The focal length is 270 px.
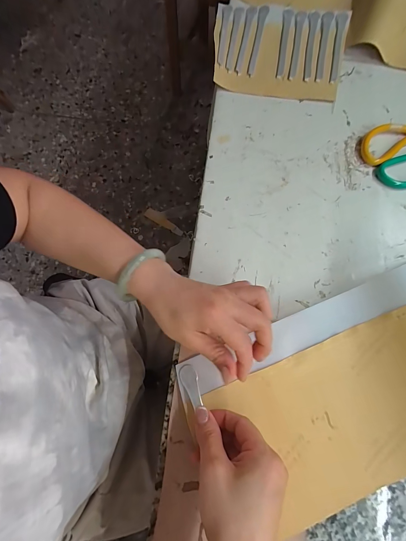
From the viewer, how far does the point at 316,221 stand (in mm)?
380

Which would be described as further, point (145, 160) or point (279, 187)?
point (145, 160)

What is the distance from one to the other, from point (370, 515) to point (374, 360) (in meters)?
0.148

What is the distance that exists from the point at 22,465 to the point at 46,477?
0.021 m

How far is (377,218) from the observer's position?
0.377m

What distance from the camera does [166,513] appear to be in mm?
266

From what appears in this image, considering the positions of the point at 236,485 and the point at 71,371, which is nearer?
the point at 236,485

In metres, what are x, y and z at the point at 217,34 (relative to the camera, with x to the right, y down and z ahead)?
(0.025, -0.420, 0.480)

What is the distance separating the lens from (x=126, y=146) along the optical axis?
125.8cm

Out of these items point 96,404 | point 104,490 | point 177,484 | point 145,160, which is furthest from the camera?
point 145,160

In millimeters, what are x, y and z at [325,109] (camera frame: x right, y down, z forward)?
(197, -258, 433)

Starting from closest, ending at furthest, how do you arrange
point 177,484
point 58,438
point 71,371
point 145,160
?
point 58,438 < point 71,371 < point 177,484 < point 145,160

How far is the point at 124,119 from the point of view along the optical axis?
1307 mm

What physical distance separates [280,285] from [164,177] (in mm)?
1010

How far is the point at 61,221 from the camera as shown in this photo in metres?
0.293

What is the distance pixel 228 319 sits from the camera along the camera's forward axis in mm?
249

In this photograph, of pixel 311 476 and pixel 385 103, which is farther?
pixel 385 103

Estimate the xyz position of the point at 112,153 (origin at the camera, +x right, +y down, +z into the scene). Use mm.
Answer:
(-425, -552, 1270)

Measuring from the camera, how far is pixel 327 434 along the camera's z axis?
11.22 inches

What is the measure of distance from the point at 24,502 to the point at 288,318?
0.271 metres

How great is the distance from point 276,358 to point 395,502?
0.175m

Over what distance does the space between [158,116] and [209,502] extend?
1582mm

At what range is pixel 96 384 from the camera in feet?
1.081
